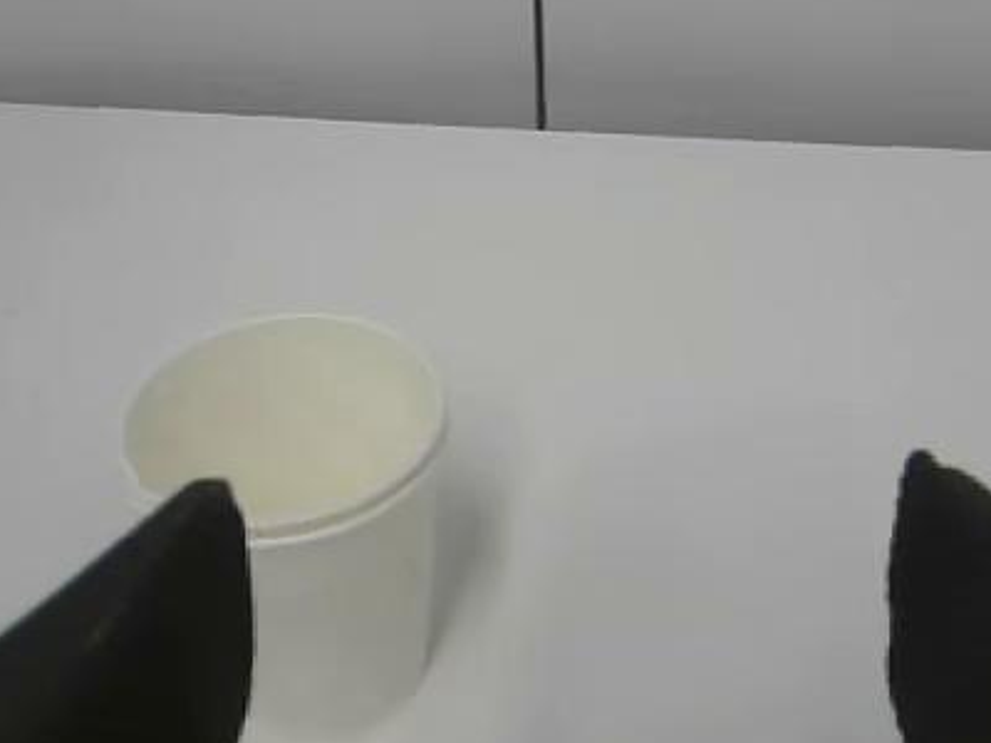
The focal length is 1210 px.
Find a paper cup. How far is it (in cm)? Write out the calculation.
Location: (313, 412)
Endpoints: (263, 716), (293, 318)
Apparent span = √((293 - 263)² + (716 - 318)²) = 399 px
Physical span ≈ 9.8 cm
Depth = focal length × physical span / apparent span = 1210 × 9.8 / 399 = 29.7 cm
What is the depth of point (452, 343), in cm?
44.2
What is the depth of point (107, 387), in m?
0.42
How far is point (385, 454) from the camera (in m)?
0.31
